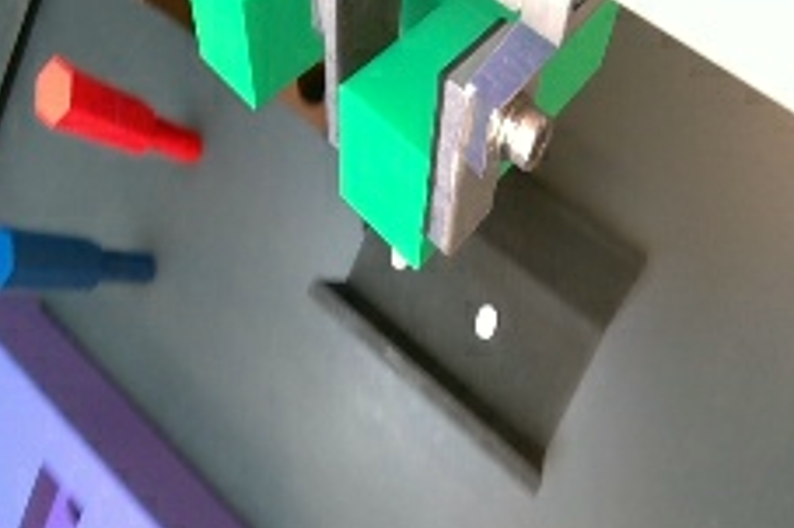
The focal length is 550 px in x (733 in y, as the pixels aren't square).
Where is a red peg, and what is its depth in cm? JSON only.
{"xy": [68, 99], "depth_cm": 23.9}
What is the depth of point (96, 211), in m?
0.36
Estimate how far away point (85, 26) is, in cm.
36.5
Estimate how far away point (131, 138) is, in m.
0.28
